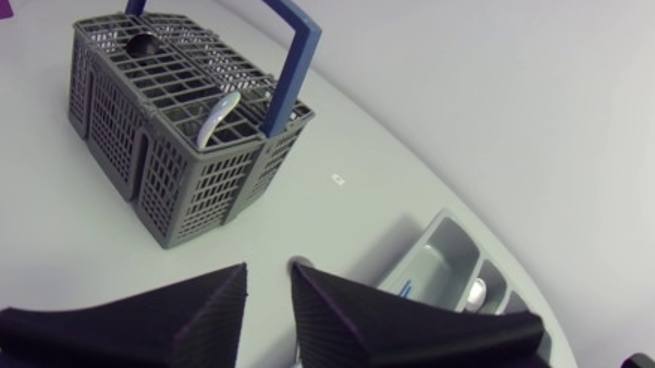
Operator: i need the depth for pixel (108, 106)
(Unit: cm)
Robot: 24.2
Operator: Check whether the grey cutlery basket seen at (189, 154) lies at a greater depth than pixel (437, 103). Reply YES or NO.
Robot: NO
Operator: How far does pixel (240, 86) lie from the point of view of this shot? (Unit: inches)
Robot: 11.2
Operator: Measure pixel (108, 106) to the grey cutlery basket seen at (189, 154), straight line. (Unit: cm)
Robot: 11.8
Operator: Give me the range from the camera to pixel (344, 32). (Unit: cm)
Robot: 67.8
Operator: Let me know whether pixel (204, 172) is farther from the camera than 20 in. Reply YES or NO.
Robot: NO
